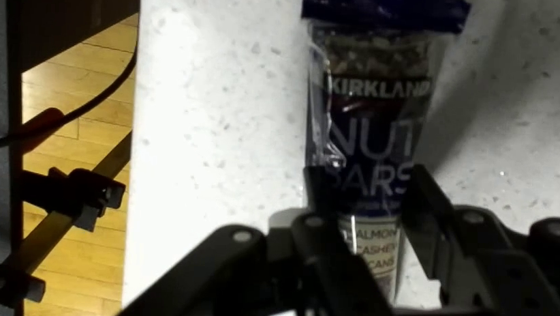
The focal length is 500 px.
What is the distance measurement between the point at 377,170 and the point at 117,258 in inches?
51.48

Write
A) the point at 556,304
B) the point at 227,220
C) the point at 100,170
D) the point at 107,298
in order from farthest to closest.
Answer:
1. the point at 107,298
2. the point at 100,170
3. the point at 227,220
4. the point at 556,304

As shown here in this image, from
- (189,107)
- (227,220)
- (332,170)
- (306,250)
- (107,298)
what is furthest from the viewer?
(107,298)

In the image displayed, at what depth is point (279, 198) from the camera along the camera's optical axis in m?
0.189

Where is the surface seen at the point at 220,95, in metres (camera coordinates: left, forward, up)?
(0.021, 0.172, 0.022)

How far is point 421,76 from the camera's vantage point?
0.133 meters

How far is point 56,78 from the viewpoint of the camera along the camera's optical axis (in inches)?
43.77

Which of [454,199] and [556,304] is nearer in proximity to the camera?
[556,304]

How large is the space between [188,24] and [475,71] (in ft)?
0.312

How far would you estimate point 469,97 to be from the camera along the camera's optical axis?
167mm

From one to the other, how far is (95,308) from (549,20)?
148.9cm

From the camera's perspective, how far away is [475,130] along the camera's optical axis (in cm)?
17.2

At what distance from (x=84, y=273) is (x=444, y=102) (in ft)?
4.525

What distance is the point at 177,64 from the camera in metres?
0.168

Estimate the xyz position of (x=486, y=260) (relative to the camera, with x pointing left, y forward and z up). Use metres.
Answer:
(-0.042, 0.102, -0.021)

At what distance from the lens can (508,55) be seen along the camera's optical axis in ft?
0.524

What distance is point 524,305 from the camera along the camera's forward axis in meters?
0.088

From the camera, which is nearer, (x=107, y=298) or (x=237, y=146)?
(x=237, y=146)

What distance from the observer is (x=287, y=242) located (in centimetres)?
12.7

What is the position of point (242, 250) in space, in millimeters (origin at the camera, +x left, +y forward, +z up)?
(9, 116, -21)

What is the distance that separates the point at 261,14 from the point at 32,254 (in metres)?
0.240

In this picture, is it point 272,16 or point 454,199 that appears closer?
point 272,16

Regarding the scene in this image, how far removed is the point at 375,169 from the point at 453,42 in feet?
0.168
